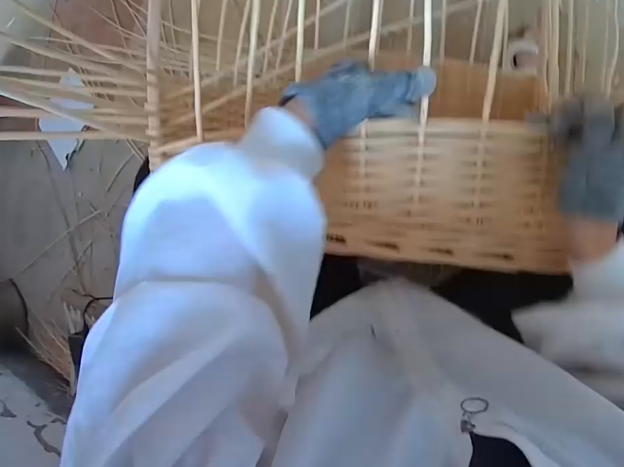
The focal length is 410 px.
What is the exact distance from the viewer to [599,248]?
0.820 ft

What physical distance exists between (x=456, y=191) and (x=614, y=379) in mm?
222

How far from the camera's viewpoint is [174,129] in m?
0.448

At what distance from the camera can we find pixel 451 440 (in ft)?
0.771

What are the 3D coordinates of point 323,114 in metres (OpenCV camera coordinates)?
(0.006, -0.085, 0.288)

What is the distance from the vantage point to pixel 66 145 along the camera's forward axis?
1.176 m

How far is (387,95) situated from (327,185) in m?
0.114

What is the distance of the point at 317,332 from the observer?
41.2cm

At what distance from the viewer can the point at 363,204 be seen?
1.258ft

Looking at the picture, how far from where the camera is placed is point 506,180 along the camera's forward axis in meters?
0.335

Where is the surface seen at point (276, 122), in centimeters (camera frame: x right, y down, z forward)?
(-2.8, -7.7, 28.4)

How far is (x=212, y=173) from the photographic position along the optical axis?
241 mm

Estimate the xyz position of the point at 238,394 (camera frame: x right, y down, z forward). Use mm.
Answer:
(-50, 97, 240)

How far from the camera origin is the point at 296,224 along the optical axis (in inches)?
11.15
